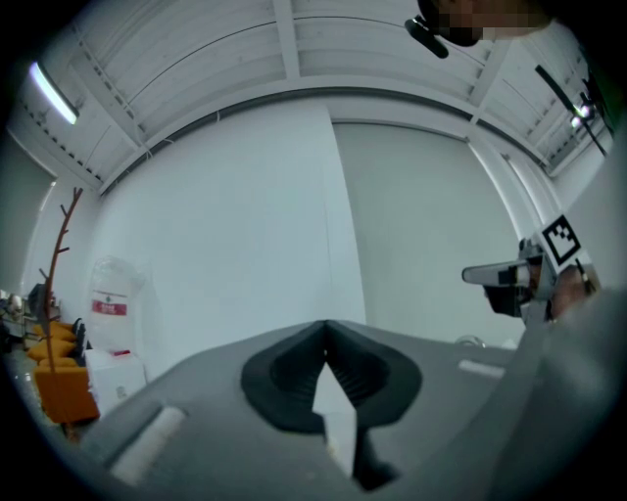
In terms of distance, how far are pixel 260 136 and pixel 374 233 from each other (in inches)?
38.42

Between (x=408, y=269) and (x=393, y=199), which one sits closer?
(x=408, y=269)

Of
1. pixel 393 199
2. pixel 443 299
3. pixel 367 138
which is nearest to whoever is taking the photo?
pixel 443 299

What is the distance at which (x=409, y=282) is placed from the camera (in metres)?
0.604

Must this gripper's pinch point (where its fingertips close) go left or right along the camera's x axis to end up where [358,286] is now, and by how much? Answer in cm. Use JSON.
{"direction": "right", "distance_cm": 14.3}

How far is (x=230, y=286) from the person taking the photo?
0.513 meters

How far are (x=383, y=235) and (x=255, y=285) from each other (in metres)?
0.612

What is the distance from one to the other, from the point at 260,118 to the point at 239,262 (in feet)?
3.940

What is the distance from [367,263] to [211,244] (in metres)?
0.707

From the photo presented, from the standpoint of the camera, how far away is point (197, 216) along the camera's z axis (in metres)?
0.638

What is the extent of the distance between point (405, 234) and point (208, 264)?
3.062 feet

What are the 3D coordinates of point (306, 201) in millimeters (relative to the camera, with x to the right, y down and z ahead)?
(-47, -214, 631)

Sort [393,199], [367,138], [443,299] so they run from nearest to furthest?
[443,299], [393,199], [367,138]

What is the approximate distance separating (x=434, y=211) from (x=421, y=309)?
1.882 ft

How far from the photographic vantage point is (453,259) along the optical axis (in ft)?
2.070

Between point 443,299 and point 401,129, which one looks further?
point 401,129

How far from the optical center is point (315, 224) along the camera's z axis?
1.942 feet

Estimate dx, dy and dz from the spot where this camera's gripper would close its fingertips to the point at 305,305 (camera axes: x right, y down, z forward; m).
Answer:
(-0.048, 0.139, 0.374)

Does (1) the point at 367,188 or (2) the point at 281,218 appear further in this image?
(1) the point at 367,188

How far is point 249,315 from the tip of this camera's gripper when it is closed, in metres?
0.475

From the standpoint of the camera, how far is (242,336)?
44.3cm

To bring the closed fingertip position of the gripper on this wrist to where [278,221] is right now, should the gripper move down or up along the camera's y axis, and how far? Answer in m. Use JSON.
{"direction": "up", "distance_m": 0.170}

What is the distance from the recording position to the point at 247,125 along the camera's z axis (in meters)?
0.911

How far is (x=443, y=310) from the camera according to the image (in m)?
0.550

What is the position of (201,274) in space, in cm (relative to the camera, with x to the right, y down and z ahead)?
(-49.3, 10.7, 53.3)

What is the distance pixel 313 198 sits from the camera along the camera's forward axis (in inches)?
24.96

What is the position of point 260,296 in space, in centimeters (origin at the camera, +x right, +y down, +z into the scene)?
(-20.4, 16.8, 49.9)
